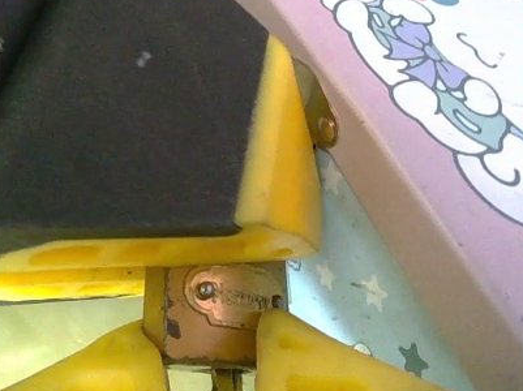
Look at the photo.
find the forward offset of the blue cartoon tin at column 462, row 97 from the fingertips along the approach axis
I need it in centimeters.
Along the gripper's pointing direction, the blue cartoon tin at column 462, row 97 lies ahead of the fingertips by 3.5 cm.
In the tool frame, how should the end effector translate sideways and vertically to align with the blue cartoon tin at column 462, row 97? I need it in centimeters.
In the gripper frame, pointing the fingers straight at the blue cartoon tin at column 462, row 97 calls for a shift of 5.4 cm right and 3.6 cm up.
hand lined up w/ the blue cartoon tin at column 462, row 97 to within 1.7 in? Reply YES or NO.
NO
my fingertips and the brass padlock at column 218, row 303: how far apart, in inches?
Straight-line range from the fingertips to the brass padlock at column 218, row 303: 0.6 in.
